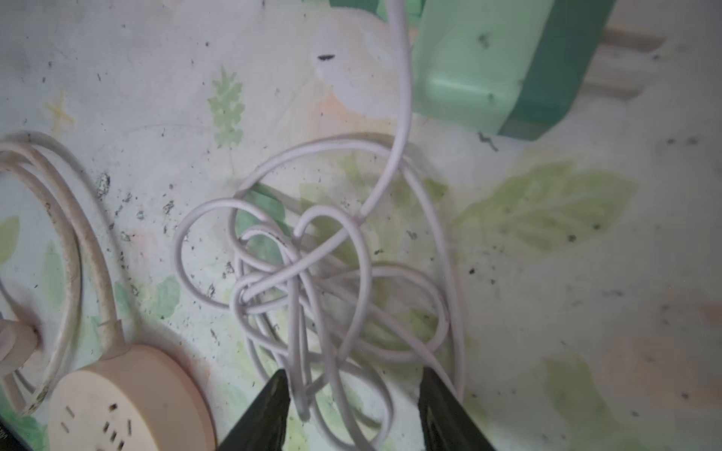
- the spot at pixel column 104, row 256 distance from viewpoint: 166 millimeters.
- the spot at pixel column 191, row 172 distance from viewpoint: 136 millimeters.
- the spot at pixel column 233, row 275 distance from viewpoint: 133 millimeters.
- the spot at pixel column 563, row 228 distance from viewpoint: 87 millimeters.
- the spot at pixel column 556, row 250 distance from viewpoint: 88 millimeters.
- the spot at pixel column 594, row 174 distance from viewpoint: 83 millimeters.
